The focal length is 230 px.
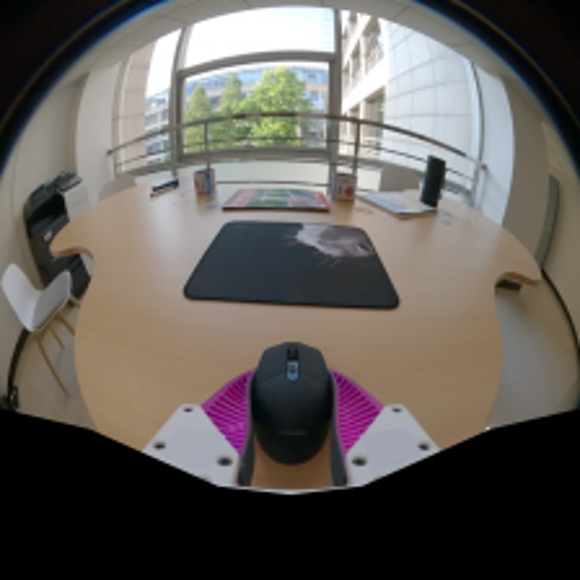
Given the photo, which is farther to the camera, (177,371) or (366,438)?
(177,371)

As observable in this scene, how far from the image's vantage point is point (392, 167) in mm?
1323

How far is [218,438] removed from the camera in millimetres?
75

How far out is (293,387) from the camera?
11.9cm

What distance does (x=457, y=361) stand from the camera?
207mm

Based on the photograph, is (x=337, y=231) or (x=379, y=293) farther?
(x=337, y=231)

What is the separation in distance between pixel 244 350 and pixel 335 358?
93 mm

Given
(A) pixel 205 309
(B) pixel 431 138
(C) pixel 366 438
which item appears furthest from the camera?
(B) pixel 431 138

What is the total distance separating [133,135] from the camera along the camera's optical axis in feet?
5.182

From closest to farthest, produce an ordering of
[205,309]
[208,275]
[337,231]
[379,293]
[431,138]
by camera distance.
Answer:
[205,309]
[379,293]
[208,275]
[337,231]
[431,138]

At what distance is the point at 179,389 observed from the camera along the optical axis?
0.181 meters

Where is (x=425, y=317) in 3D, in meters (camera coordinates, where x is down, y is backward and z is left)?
(0.038, -0.265, -0.183)

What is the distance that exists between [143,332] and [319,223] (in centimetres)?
39.1

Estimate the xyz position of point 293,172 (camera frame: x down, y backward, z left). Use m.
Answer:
(-1.034, -1.817, -0.031)

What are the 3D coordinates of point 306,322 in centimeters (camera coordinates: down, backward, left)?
(3.8, -25.7, -1.9)

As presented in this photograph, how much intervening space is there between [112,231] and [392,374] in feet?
2.344

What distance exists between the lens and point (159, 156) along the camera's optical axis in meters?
1.774

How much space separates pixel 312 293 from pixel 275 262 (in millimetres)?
87

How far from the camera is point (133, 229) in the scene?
476 mm

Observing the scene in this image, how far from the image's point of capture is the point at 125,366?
0.189m

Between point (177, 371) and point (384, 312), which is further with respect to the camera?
point (384, 312)

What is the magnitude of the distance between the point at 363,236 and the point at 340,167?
64.41 inches

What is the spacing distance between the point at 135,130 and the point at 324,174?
7.194 ft
